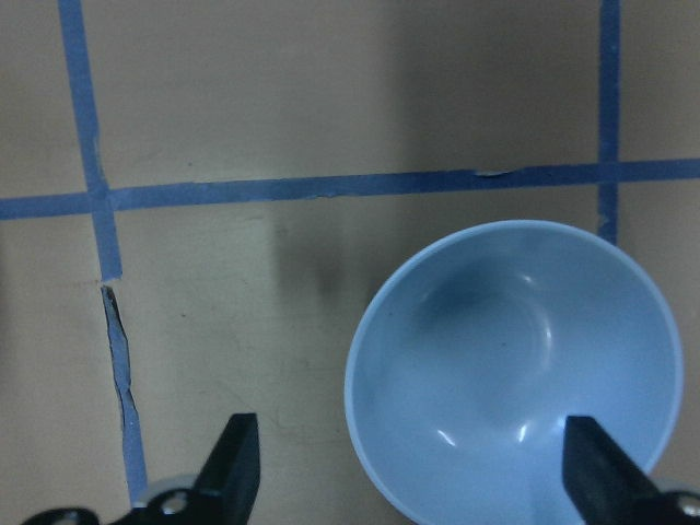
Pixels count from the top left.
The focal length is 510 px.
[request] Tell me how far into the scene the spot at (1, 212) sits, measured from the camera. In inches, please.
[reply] 9.0 inches
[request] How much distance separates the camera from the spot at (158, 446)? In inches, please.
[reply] 10.0 inches
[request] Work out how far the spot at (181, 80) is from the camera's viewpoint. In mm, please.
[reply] 221 millimeters
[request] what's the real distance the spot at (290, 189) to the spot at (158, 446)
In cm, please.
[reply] 14.5 centimeters
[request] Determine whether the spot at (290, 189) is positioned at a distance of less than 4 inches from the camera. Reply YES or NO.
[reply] NO
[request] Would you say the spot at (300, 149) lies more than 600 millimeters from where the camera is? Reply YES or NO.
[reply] NO
